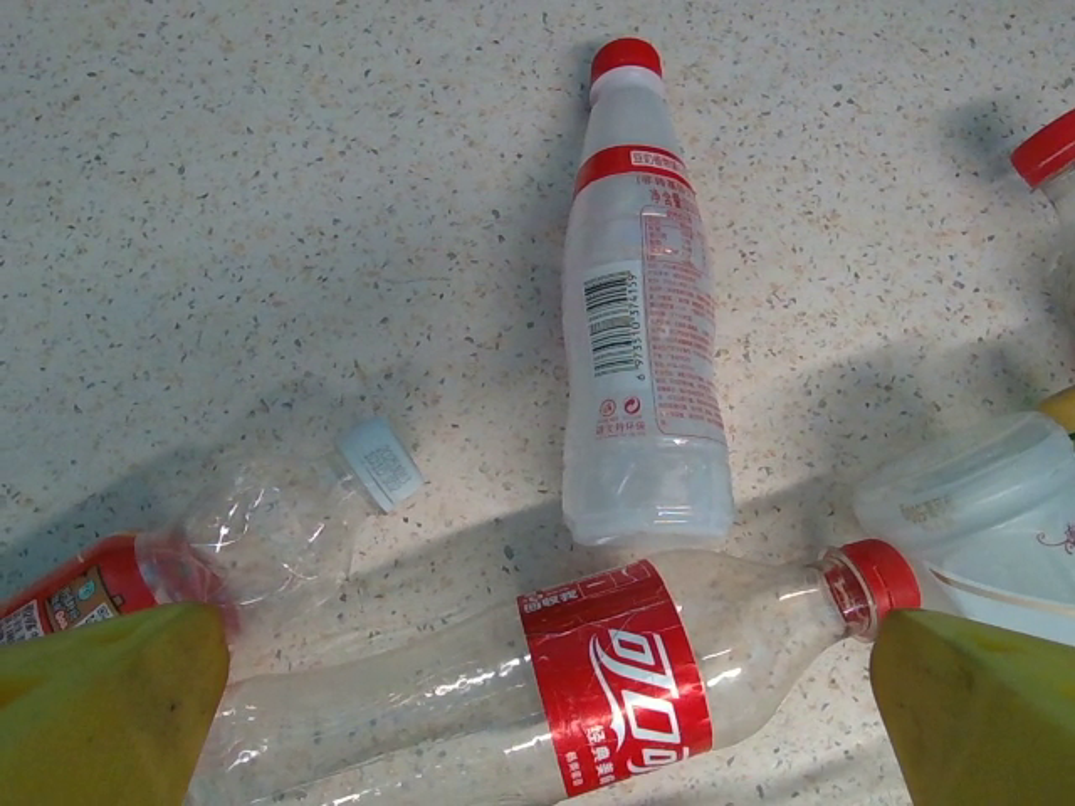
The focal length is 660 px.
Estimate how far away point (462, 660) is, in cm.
21.6
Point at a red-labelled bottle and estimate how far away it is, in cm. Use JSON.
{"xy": [622, 674], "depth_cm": 18.2}
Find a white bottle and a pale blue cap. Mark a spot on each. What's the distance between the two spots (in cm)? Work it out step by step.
White bottle: at (647, 321), depth ~ 21.1 cm
Pale blue cap: at (378, 465), depth ~ 21.4 cm
Difference in the image plane ~ 9.9 cm
Depth difference = 21.4 - 21.1 = 0.3 cm
Total distance = sqrt(difference in the image plane**2 + depth difference**2) = sqrt(9.9**2 + 0.3**2) = 9.9 cm
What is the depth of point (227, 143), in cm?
28.4
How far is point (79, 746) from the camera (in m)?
0.07
